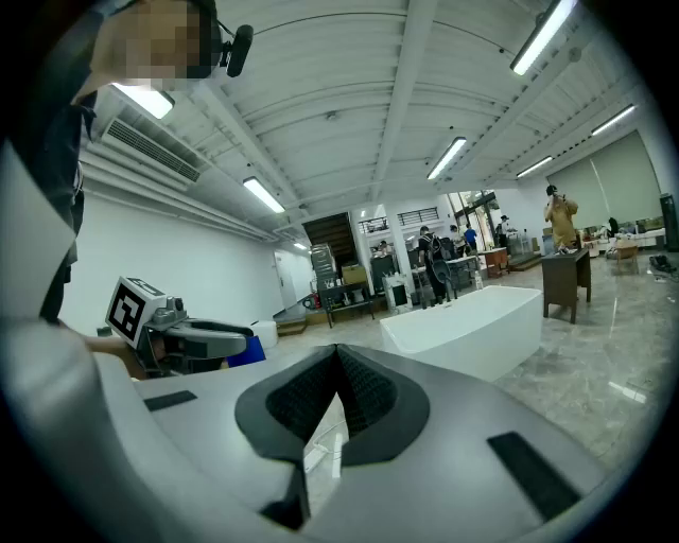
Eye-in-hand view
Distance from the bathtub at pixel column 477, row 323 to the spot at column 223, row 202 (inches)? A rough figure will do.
152 inches
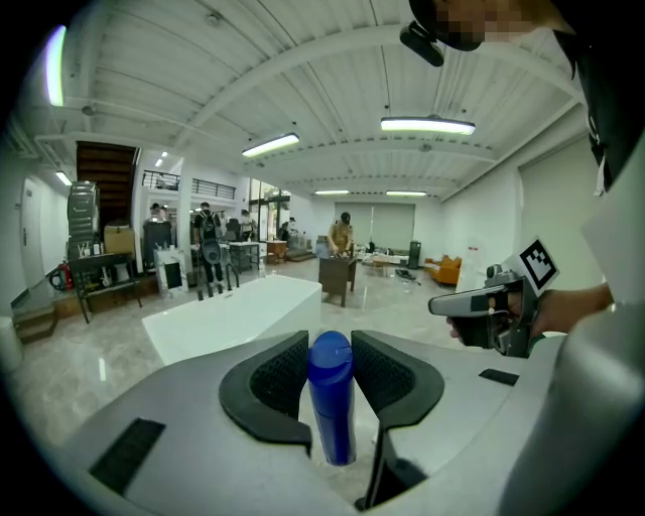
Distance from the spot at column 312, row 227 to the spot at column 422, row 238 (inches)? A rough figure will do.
162 inches
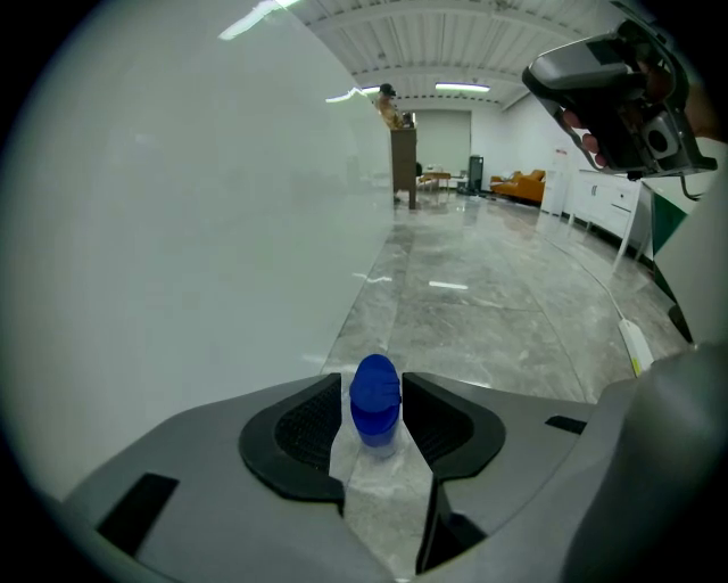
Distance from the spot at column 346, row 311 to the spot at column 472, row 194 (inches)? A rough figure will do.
168 inches
